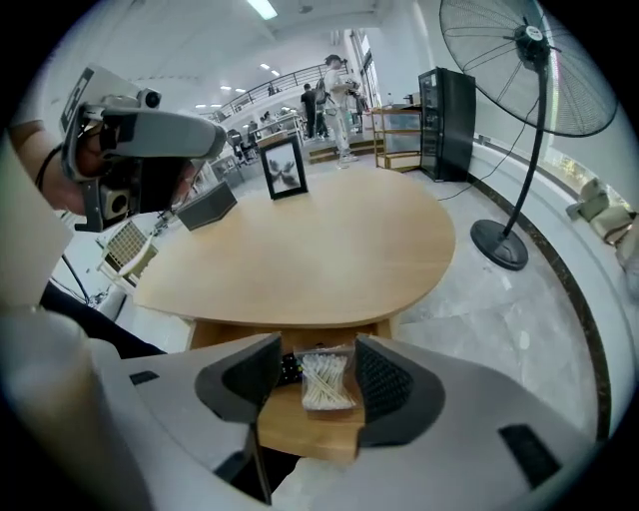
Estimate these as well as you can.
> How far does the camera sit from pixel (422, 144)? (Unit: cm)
121.2
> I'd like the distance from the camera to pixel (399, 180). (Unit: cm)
34.2
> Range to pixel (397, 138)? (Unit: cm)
166.4
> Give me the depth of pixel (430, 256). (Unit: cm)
17.4
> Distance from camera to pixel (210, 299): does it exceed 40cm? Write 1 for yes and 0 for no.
0
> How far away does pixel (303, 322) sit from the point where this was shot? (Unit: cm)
16.0
